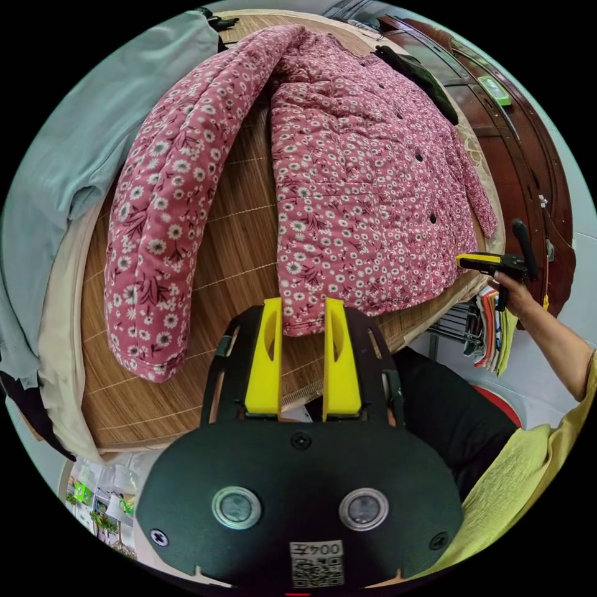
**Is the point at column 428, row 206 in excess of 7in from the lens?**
Yes

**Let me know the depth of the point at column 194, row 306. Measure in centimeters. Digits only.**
18

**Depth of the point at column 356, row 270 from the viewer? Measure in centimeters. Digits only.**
20

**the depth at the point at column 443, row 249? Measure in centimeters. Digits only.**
27

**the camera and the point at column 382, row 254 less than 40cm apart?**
Yes

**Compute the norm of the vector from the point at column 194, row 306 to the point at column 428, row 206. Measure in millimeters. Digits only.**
402

